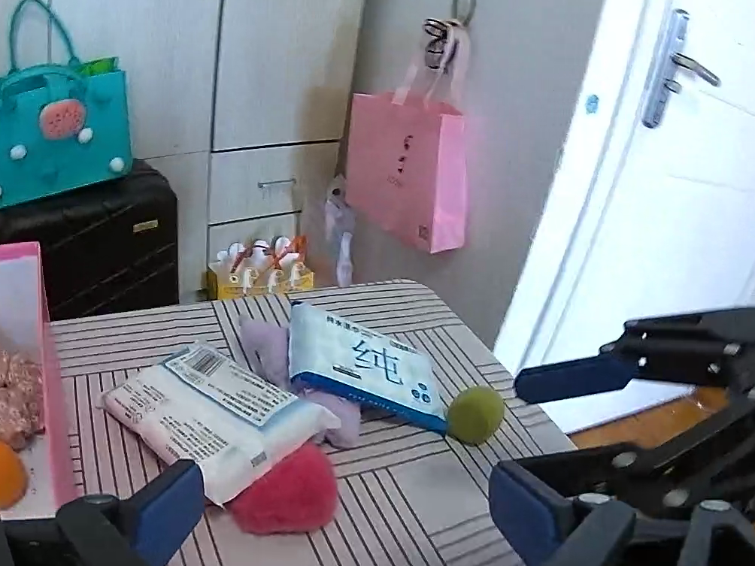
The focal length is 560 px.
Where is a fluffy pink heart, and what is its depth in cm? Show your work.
Position in the image: (286, 488)
Endpoints: (252, 534), (333, 469)
Span in pixels = √((333 − 252)² + (534 − 469)²) = 104 px
Physical span ≈ 6.1 cm
Distance = focal length × physical span ÷ span in pixels = 560 × 6.1 ÷ 104 = 32.8 cm
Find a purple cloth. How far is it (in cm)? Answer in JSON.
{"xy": [263, 342], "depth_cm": 40.7}
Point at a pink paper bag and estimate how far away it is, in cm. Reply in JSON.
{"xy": [413, 176], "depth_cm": 101.0}
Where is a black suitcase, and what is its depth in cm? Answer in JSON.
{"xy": [97, 243], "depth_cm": 91.7}
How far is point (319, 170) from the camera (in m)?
1.372
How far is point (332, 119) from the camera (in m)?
1.292
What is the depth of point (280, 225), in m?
1.411
